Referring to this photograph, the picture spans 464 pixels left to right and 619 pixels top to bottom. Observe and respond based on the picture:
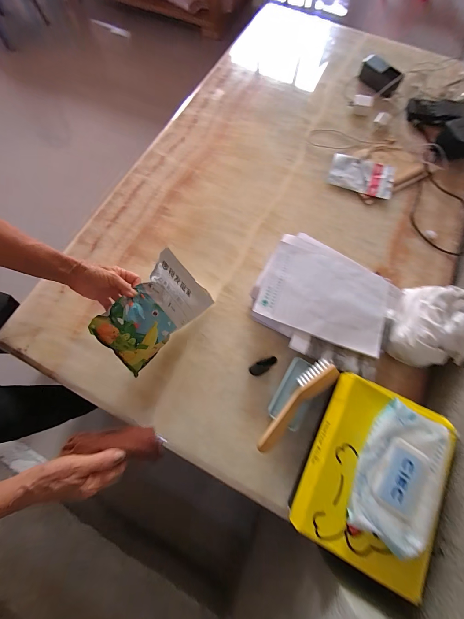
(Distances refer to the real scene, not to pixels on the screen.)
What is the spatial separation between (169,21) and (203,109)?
1.596 meters

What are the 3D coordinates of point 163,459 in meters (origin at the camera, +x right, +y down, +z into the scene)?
(-0.258, 0.553, 1.026)

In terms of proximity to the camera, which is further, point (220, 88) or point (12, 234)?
point (220, 88)

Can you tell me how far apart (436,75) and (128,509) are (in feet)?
5.804

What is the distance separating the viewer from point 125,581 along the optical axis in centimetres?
74.3

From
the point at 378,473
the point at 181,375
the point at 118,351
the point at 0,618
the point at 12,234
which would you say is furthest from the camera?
the point at 0,618

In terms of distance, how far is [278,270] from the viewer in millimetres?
605

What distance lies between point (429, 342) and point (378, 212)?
14.43 inches

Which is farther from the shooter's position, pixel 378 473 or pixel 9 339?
pixel 9 339

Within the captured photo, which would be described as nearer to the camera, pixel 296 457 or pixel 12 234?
pixel 12 234

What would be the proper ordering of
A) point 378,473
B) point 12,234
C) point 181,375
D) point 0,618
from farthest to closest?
point 0,618, point 181,375, point 378,473, point 12,234

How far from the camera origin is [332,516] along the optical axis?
0.424 meters

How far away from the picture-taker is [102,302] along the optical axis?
1.668 ft

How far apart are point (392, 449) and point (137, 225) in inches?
27.62

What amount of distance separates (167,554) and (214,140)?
48.55 inches

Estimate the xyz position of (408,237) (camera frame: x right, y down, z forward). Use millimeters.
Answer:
(453, -190, 691)

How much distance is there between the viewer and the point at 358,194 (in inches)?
28.04

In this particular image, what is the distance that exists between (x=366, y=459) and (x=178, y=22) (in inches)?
97.97

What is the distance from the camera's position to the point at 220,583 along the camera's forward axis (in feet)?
2.611

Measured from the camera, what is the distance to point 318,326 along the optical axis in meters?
0.561

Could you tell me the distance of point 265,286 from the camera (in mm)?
596

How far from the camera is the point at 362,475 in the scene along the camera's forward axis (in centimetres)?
42.6

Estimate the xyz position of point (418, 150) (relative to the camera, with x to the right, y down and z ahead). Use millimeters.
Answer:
(541, -467, 765)
